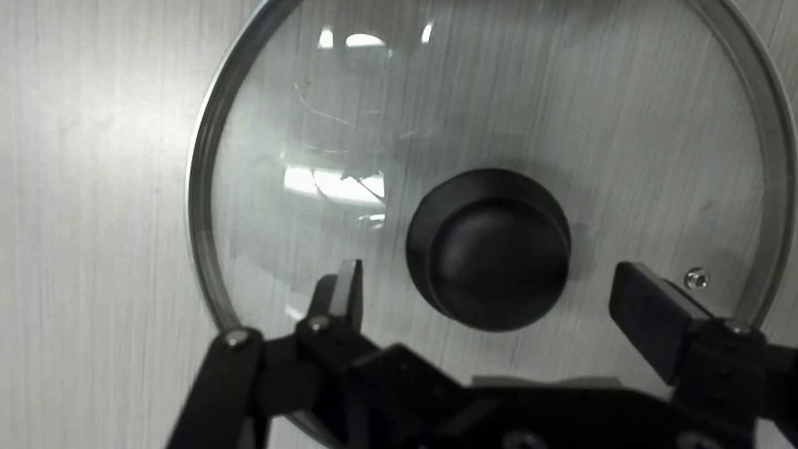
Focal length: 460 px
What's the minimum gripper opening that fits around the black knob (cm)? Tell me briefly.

Roughly 5.9 centimeters.

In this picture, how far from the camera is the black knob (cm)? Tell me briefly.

Depth: 15.6 centimeters.

